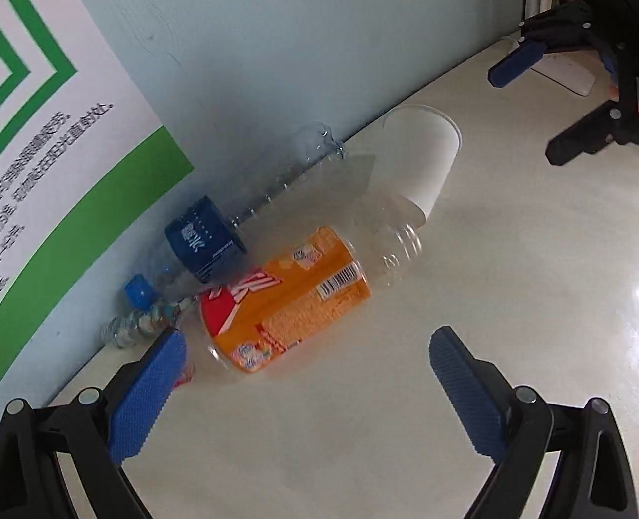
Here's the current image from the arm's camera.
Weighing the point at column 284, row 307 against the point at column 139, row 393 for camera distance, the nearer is the point at column 139, row 393.
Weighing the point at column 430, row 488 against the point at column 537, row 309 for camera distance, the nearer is the point at column 430, row 488.
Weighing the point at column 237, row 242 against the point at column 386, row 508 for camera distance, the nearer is the point at column 386, row 508.
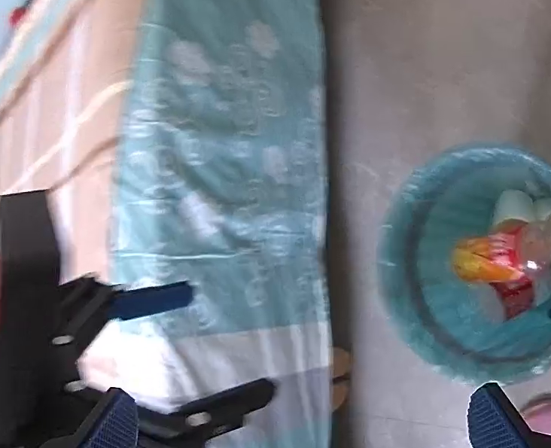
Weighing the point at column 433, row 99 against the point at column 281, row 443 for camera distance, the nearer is the point at column 281, row 443.
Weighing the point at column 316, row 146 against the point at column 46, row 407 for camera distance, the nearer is the point at column 46, row 407.
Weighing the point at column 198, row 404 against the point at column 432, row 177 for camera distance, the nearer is the point at column 198, row 404.
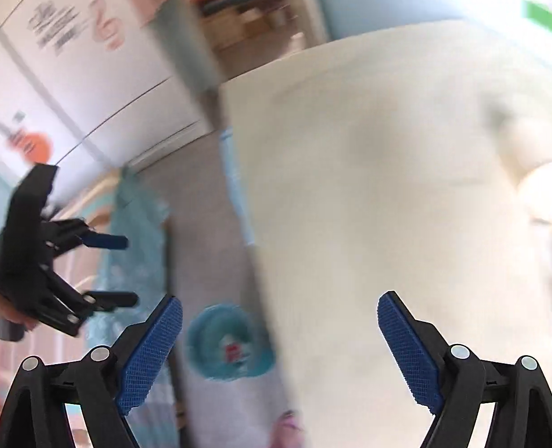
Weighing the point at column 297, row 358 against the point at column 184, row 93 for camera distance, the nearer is the point at column 297, row 358.
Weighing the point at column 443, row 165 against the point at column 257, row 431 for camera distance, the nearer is the point at column 443, row 165.
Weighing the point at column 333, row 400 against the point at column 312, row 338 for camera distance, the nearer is the point at column 333, row 400.
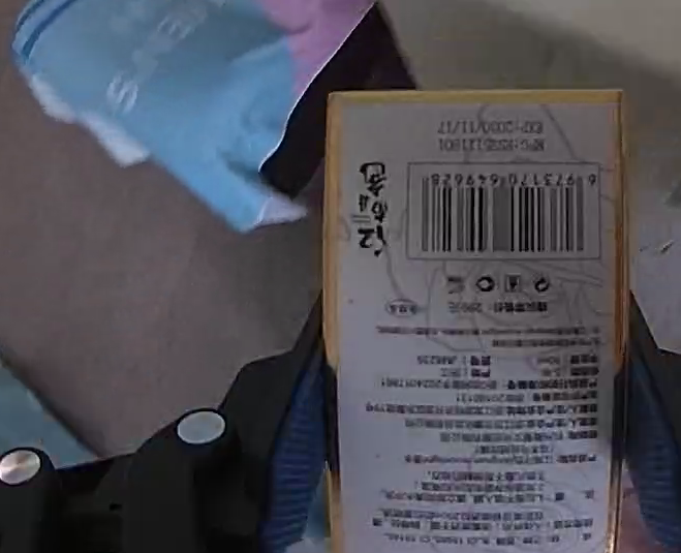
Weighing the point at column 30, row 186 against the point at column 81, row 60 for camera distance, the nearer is the point at column 81, row 60.
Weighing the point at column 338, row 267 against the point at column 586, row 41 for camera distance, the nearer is the point at column 338, row 267.
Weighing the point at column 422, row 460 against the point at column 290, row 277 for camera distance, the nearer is the point at column 422, row 460.
